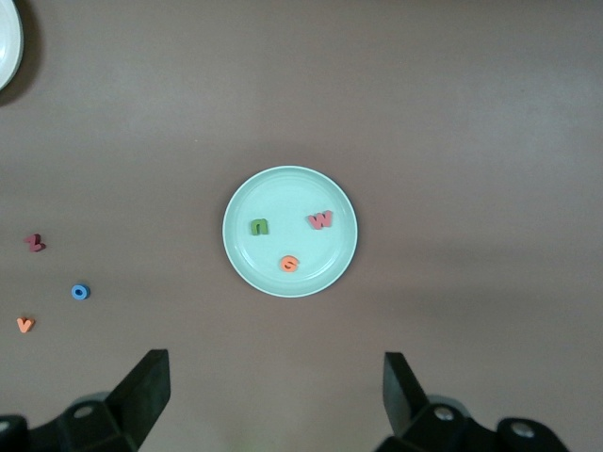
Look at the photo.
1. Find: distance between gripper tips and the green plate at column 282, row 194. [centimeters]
39.7
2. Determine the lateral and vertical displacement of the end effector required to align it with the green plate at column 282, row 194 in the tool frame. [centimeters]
left by 1.8, up by 6.4
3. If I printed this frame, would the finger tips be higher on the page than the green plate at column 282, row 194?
no
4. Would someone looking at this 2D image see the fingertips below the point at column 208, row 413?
no
